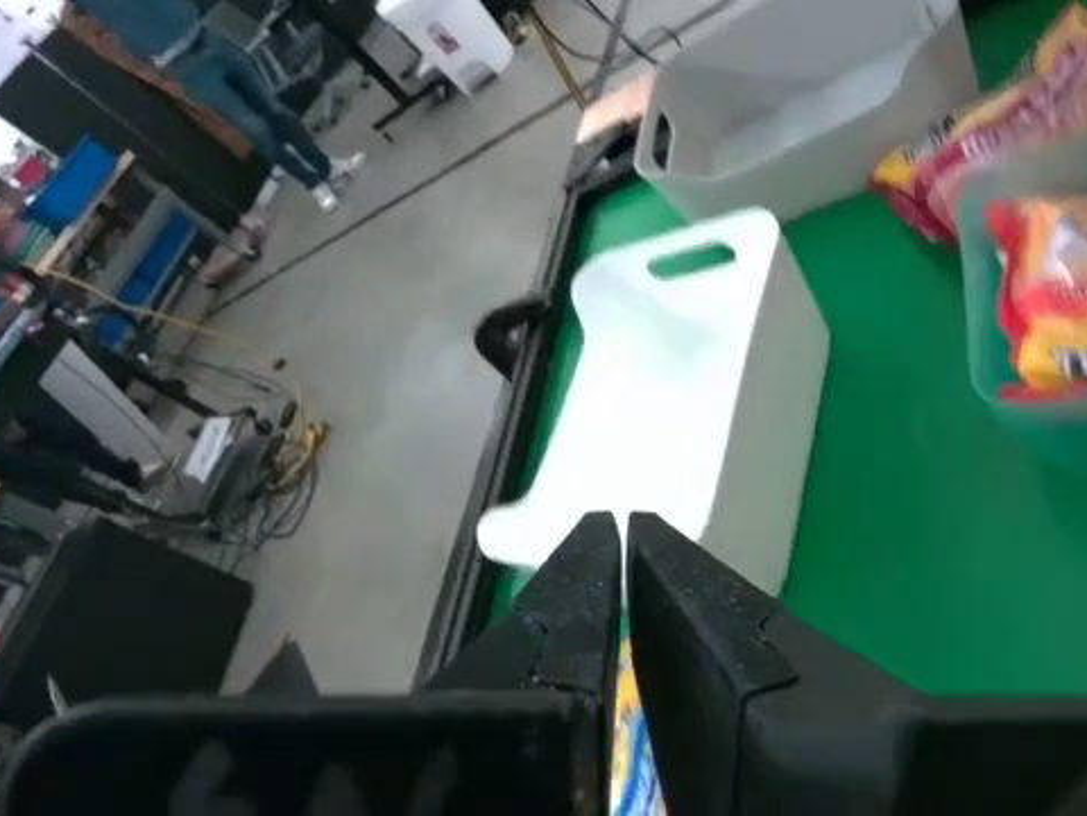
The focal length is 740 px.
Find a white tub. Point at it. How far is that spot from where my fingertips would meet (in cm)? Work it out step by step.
Where the fingertips would meet: at (622, 543), depth ≈ 11.0 cm
White tub: at (673, 409), depth ≈ 45.8 cm
Forward = object depth - fingertip depth = 45.8 - 11.0 = 34.8 cm
Right of the fingertips ≈ 6.4 cm
Down from the fingertips ≈ -2.3 cm
Total distance = sqrt(forward^2 + right^2 + down^2) = sqrt(34.8^2 + 6.4^2 + (-2.3)^2) = 35.5 cm
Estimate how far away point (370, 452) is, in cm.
261.8
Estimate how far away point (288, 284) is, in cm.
433.1
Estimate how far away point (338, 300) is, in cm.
366.5
